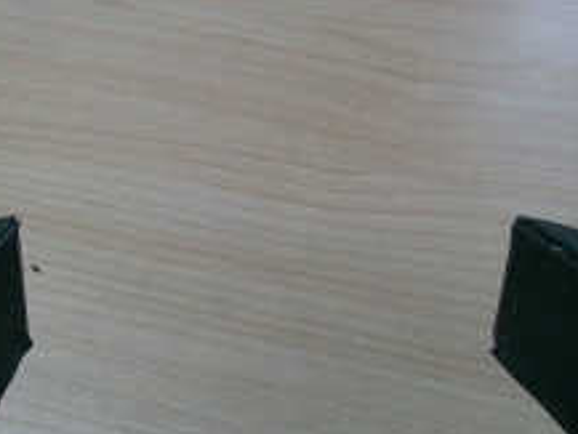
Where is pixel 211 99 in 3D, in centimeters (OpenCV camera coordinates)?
(-3.2, -4.8, 23.2)

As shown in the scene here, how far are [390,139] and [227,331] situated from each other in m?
0.10

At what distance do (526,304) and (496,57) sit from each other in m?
0.20

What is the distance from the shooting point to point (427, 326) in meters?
0.17

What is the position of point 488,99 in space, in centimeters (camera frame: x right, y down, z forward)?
(7.9, -4.7, 24.4)

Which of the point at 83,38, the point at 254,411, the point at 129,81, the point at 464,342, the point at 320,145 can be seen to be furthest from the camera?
the point at 83,38

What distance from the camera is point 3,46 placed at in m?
0.25

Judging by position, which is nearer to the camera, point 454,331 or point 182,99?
point 454,331

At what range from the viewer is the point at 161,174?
0.660 feet

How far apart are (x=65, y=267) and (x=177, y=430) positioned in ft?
0.20

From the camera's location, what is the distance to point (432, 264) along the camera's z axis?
0.601 feet

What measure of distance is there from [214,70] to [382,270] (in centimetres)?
12.0

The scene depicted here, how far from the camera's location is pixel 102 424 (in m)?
0.14

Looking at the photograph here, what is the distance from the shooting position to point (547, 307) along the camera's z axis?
89mm

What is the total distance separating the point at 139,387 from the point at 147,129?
106mm

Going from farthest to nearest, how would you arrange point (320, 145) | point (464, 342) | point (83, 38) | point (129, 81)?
point (83, 38) → point (129, 81) → point (320, 145) → point (464, 342)

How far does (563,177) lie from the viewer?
215 millimetres

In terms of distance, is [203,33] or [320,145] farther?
[203,33]

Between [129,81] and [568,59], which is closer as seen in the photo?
[129,81]

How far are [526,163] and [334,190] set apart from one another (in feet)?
0.23

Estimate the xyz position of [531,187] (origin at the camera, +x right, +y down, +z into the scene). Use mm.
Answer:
(82, -10, 210)

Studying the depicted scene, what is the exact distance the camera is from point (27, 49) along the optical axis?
9.86 inches

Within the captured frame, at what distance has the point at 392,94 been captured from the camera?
0.24m
